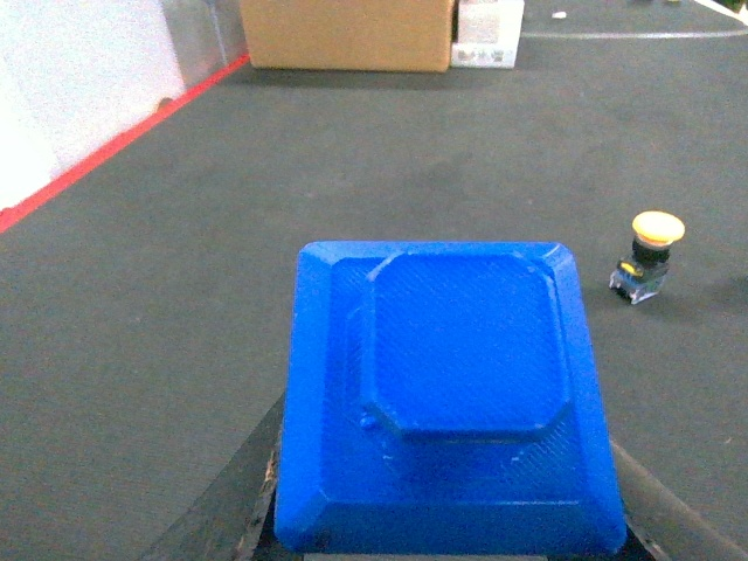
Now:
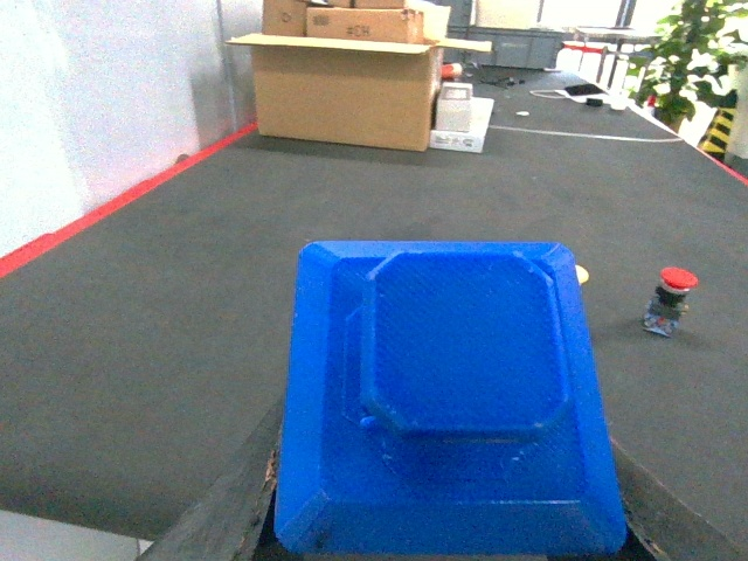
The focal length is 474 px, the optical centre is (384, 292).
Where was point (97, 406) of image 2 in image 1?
[46, 444]
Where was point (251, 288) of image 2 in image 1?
[242, 264]
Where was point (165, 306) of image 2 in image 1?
[137, 296]
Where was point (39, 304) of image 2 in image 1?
out of view
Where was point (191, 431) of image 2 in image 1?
[161, 477]
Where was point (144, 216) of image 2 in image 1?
[119, 179]
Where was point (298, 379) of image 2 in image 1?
on the gripper
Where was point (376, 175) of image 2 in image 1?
[390, 106]
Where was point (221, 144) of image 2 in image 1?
[209, 82]
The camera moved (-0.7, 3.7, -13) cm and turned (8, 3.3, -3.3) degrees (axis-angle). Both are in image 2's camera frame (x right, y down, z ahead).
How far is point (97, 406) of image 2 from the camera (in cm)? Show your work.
In image 1: (46, 444)
Lens distortion: small
Without the rotation = (46, 444) rotated by (-8, -3.3, 3.3) degrees = (-29, 507)
Parallax in x = -29 - 97 = -126 px
Pixels from centre = -29 - 384 = -413 px
Depth = (focal length * move right - pixels from centre * move ahead) / parallax = (474 * (-0.7) - (-413) * (-13)) / (-126) = (-331.8 - 5369) / (-126) = -5700.8 / (-126) = 45.2 cm
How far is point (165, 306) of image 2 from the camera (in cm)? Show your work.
In image 1: (137, 296)
Lens distortion: small
Without the rotation = (137, 296) rotated by (-8, -3.3, 3.3) degrees = (97, 348)
Parallax in x = 97 - 165 = -68 px
Pixels from centre = 97 - 384 = -287 px
Depth = (focal length * move right - pixels from centre * move ahead) / parallax = (474 * (-0.7) - (-287) * (-13)) / (-68) = (-331.8 - 3731) / (-68) = -4062.8 / (-68) = 59.7 cm
